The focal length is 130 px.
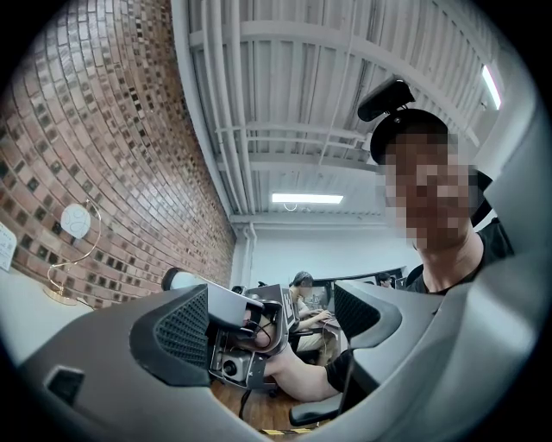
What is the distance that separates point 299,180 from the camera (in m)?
2.444

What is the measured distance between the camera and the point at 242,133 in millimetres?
1341

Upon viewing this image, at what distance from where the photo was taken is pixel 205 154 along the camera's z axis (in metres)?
1.436

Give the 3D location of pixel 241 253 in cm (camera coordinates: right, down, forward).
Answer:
(-73.2, 89.0, 300.0)

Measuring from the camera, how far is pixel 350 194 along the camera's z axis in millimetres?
2657

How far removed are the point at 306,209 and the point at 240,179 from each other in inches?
70.76

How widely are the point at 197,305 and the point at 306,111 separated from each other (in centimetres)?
207.2

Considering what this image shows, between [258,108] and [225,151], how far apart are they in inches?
28.72

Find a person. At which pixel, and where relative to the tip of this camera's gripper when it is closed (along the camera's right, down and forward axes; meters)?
[301, 281], offset (0.323, 0.702, 1.272)

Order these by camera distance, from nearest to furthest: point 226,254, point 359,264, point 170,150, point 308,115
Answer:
point 170,150, point 308,115, point 226,254, point 359,264

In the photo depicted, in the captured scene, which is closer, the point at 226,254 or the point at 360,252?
the point at 226,254

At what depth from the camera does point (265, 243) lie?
304.8 cm

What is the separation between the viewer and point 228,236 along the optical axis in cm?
262.7

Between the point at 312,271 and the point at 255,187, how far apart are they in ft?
7.380

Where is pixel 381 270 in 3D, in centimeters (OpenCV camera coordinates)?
(298.7, 149.5, 279.6)

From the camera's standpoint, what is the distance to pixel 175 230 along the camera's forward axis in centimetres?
101.0

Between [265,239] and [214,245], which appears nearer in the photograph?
[214,245]

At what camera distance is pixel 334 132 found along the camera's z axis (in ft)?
4.741
